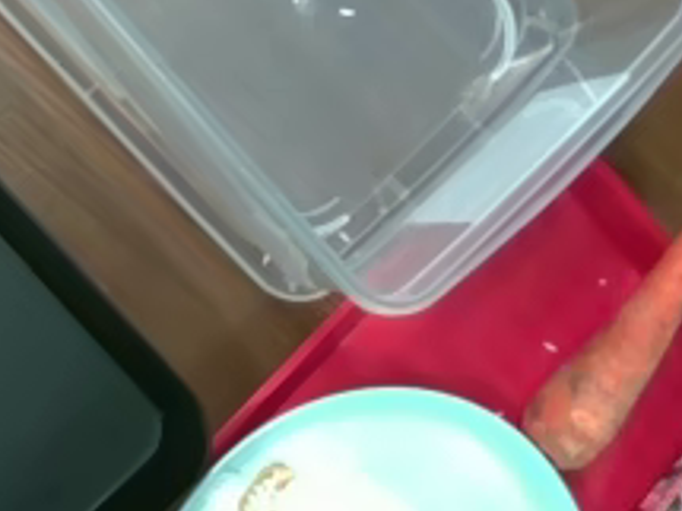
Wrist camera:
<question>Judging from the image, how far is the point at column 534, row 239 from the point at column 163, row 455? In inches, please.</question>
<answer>around 7.0 inches</answer>
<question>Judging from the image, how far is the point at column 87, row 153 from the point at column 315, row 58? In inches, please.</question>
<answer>around 3.8 inches</answer>
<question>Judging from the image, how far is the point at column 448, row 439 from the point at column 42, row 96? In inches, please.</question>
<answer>around 7.9 inches</answer>
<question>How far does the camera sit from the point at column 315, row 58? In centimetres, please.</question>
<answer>around 41.2 centimetres</answer>
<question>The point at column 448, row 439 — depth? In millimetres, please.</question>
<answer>around 405 millimetres</answer>
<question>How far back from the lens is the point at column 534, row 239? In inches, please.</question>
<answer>around 17.3 inches</answer>
